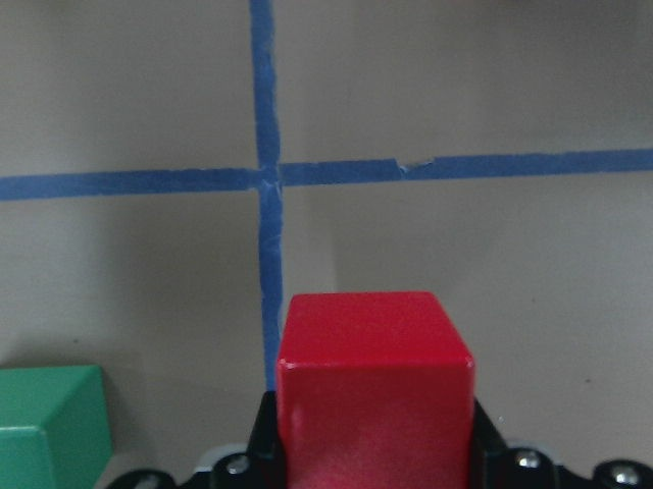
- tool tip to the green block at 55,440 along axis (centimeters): 1.1
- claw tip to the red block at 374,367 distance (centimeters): 5.7
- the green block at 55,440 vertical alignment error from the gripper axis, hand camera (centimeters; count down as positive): +1.6
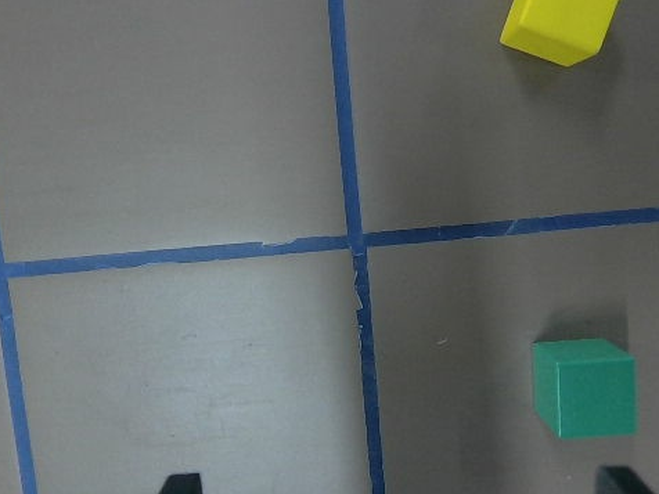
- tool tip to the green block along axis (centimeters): 22.7
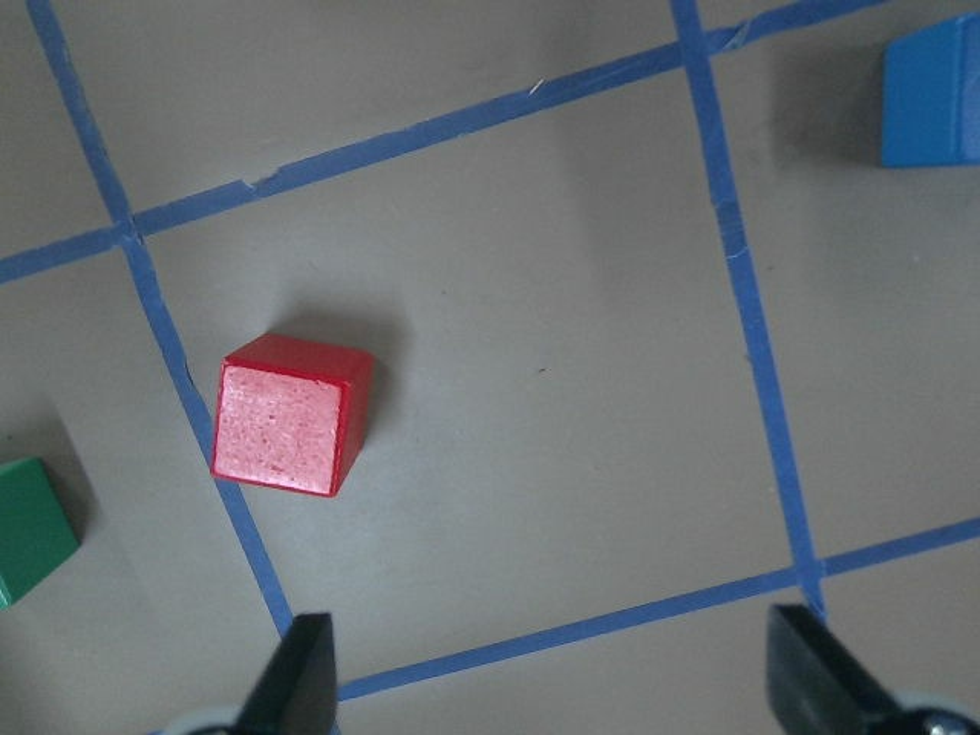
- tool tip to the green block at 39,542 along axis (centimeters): 14.6
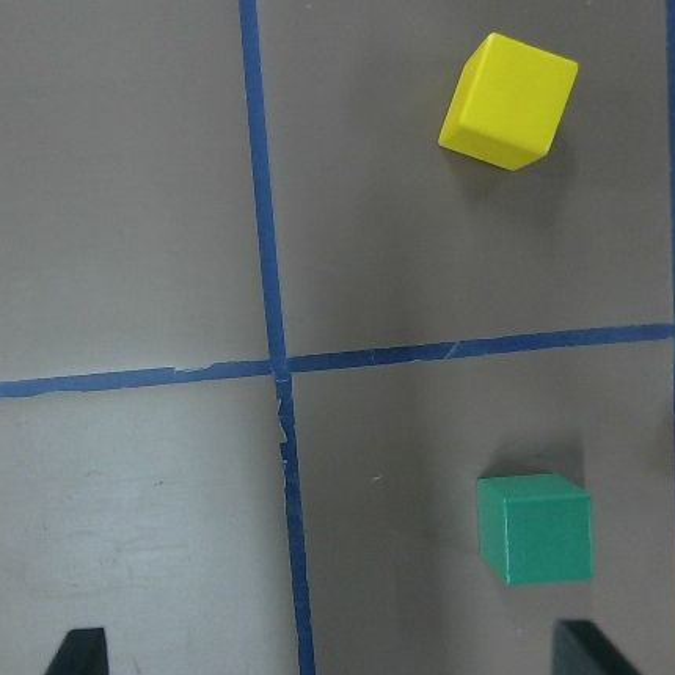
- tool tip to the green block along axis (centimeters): 23.2
